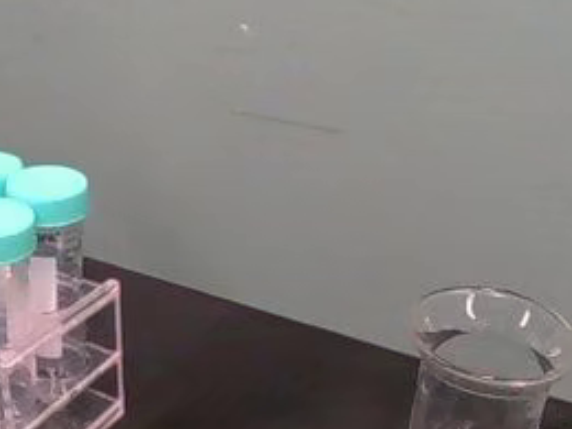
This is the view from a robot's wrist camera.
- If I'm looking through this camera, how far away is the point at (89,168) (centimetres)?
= 100.3
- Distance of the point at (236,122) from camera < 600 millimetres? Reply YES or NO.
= NO
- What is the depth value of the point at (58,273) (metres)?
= 0.361
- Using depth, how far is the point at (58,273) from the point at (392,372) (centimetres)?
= 19.4
